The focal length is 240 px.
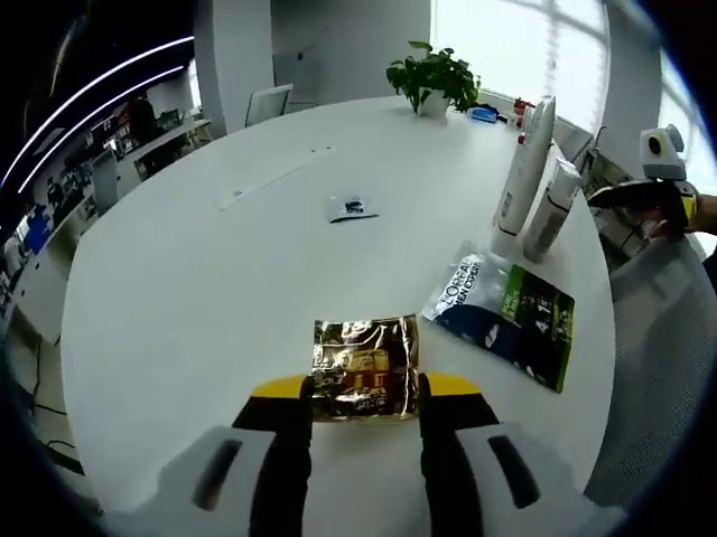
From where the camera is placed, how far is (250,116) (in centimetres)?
81.5

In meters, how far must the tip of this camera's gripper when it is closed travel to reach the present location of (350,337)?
0.014

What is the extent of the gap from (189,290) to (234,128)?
271.1cm

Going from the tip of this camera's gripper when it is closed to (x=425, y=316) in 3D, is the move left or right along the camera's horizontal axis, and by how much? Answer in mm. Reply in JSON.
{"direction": "right", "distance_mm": 55}

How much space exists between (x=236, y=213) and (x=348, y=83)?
286.2 cm

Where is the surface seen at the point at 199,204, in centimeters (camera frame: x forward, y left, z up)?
(34.5, 29.7, 11.5)

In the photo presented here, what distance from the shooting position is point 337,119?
0.715 m

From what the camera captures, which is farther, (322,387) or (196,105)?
(196,105)

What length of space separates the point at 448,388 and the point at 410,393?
28 mm

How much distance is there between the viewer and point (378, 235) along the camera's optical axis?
0.268 metres

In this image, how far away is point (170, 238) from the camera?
0.922 feet

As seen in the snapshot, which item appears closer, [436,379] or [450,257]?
[436,379]

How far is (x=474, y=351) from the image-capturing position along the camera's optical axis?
0.171 meters

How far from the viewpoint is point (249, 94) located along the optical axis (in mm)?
1921

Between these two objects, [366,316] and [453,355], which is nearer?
[453,355]

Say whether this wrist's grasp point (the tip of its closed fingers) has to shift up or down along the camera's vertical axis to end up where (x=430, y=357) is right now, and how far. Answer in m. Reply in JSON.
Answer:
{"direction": "down", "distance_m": 0.020}

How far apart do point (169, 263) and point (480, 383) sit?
0.382 metres

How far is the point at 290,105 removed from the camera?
2.809 meters

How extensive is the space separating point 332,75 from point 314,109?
2098 millimetres

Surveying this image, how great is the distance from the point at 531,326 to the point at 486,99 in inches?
95.16

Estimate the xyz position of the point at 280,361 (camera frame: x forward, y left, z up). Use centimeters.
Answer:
(16.9, 6.5, -7.5)

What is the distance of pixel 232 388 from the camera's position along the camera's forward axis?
14.9cm

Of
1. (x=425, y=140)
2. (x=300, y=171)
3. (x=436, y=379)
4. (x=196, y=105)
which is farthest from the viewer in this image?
(x=196, y=105)

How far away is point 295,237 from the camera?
26.9 centimetres

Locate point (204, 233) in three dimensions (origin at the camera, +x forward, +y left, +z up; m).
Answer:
(0.284, 0.229, 0.049)

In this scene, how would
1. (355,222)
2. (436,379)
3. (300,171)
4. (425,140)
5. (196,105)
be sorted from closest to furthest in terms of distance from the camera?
(436,379) < (355,222) < (300,171) < (425,140) < (196,105)

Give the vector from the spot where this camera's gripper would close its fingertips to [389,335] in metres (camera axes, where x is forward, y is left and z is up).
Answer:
(0.008, -0.018, 0.011)
